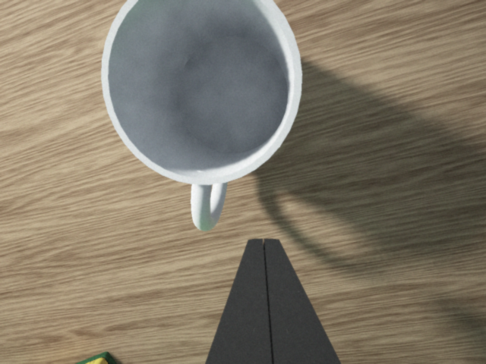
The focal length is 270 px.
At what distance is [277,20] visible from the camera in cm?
10.2

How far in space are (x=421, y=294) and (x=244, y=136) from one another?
7.20 inches

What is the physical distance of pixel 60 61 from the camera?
0.204 m

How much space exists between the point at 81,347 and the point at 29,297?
0.070 m

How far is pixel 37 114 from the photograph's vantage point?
0.216m

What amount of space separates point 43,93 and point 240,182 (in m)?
0.168

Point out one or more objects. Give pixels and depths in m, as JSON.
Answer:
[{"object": "mug", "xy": [202, 90], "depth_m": 0.191}]

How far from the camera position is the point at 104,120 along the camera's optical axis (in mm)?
210

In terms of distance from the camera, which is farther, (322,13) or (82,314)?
(82,314)

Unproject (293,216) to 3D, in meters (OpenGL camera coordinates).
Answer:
(0.039, -0.026, -0.209)

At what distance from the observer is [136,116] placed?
0.444 feet

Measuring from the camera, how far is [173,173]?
122 mm

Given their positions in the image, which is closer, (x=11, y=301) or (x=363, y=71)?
(x=363, y=71)

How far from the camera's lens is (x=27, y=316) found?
268 millimetres

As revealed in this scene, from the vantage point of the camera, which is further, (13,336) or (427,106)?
(13,336)

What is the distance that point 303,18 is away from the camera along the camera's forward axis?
6.94 inches

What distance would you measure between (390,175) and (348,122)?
0.048 m

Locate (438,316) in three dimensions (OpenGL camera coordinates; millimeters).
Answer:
(153, -105, -213)
